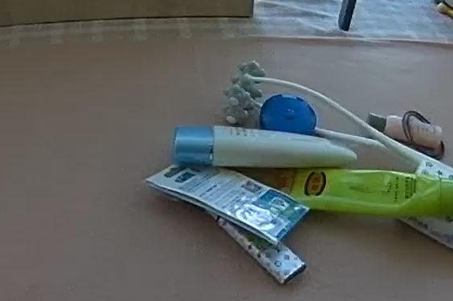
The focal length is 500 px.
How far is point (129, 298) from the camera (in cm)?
32.1
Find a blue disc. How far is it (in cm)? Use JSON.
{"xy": [283, 112], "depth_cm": 42.5}
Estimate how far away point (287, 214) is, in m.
0.34
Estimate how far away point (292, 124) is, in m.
0.42
